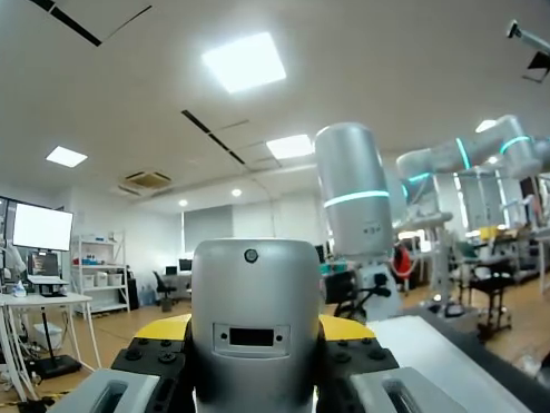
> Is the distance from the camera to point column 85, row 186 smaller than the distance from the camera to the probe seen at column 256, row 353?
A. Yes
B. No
B
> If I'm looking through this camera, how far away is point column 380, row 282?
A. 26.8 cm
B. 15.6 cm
A
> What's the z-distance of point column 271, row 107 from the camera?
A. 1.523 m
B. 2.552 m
B
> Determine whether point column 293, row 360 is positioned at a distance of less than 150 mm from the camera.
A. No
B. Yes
B
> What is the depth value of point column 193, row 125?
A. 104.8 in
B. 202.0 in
A
